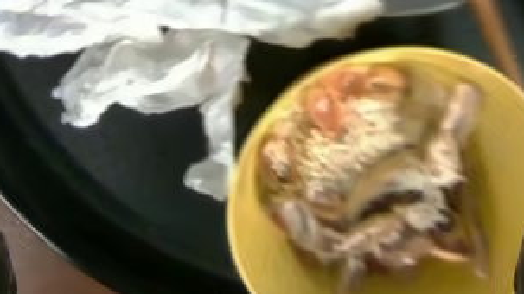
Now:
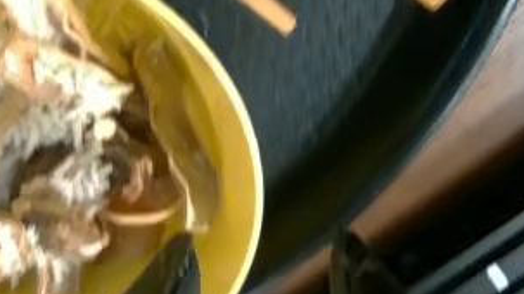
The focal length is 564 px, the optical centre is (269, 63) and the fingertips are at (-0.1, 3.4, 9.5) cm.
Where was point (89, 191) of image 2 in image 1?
[422, 225]
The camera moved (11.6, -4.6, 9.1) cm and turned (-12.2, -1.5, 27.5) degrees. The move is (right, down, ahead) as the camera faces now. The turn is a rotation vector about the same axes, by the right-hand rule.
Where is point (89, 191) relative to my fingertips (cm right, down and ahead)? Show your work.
In image 1: (422, 225)
Lens distortion: small
Corrected for the turn = (422, 225) rotated by (12.2, 1.5, -27.5) degrees = (463, 16)
Shift in x = 463 - 89 = 374 px
Pixels from centre = 463 - 269 = 194 px
Depth = (focal length * move right - pixels from centre * move ahead) / shift = (564 * 11.6 - 194 * 9.1) / 374 = (6542.4 - 1765.4) / 374 = 4777 / 374 = 12.8 cm
Right of the camera = (x - centre x) * depth / focal length = (89 - 269) * 12.8 / 564 = -4.1 cm
Down from the camera = (y - centre y) * depth / focal length = (191 - 63) * 12.8 / 564 = 2.9 cm
Offset = (right, down, depth) - fingertips = (-4.1, 2.9, 12.8) - (-0.1, 3.4, 9.5) = (-4.0, -0.5, 3.3) cm
Between the fingers? no
